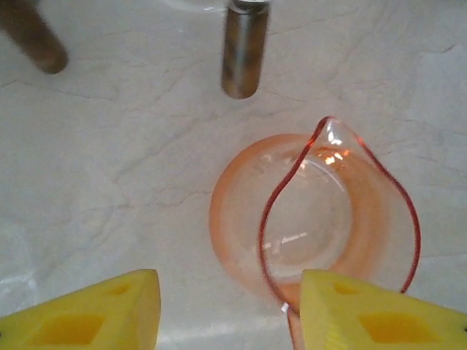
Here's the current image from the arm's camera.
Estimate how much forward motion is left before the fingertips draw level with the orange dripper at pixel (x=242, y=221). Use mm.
134
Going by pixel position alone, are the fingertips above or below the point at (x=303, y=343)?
above
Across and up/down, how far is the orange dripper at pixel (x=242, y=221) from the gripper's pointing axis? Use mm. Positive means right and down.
(10, 82)
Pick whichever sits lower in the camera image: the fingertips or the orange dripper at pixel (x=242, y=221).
the fingertips
